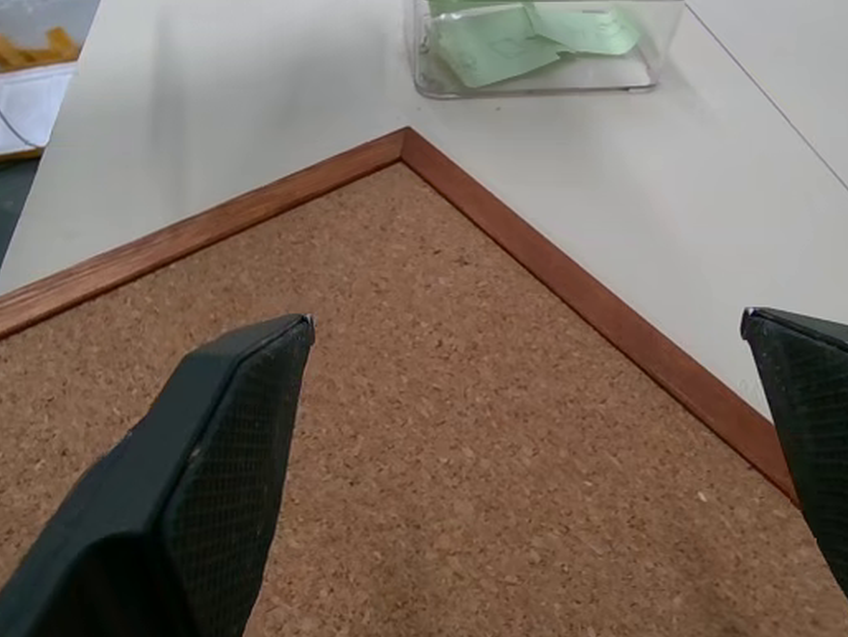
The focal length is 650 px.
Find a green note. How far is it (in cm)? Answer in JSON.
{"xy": [494, 47], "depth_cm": 35.0}
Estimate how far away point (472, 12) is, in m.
0.332
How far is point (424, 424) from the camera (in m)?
0.206
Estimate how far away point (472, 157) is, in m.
0.321
